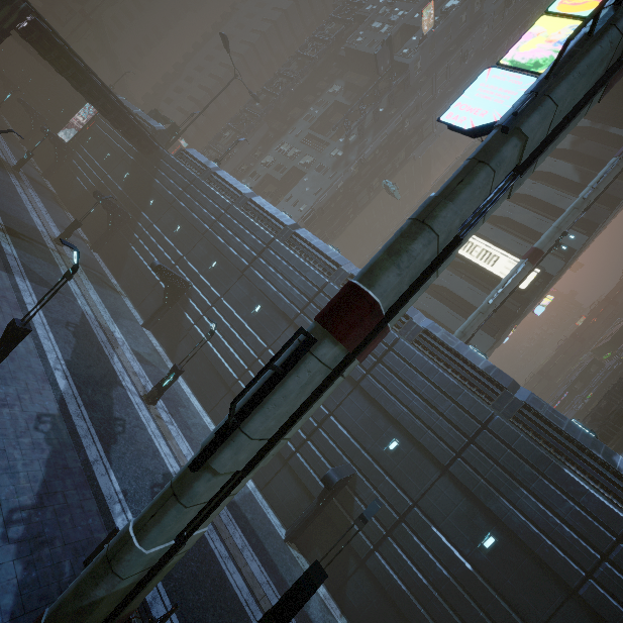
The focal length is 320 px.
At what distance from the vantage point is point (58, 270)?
22.0 m

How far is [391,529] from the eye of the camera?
16.0 m

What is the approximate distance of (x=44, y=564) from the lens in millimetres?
8127

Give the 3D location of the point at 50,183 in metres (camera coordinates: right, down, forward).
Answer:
(-32.12, -15.81, 39.82)

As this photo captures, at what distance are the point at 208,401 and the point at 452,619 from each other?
1674 cm

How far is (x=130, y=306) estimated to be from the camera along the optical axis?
2660 centimetres

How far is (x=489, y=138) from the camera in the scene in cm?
673

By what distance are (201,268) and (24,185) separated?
21.6m

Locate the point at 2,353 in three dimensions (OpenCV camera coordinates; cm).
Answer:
(-1020, 140, 1065)

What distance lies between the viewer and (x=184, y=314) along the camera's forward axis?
24.8 meters

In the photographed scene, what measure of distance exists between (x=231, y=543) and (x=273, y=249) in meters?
17.8

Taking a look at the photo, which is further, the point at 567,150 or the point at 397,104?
the point at 397,104

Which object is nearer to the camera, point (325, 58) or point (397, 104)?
point (397, 104)

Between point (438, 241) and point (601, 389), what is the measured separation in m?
43.9

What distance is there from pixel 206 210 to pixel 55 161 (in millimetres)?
26256

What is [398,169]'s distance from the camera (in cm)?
5412

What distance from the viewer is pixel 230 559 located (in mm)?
12815

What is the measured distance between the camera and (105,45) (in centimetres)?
6105

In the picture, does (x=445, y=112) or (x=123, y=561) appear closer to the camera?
(x=123, y=561)

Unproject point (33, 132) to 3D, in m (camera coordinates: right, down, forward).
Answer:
(-38.94, -25.06, 45.29)

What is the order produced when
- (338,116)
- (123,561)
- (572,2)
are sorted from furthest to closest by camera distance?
(338,116) → (572,2) → (123,561)

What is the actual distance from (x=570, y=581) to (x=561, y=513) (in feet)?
7.81

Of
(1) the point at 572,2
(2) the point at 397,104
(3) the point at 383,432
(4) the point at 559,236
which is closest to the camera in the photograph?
(1) the point at 572,2
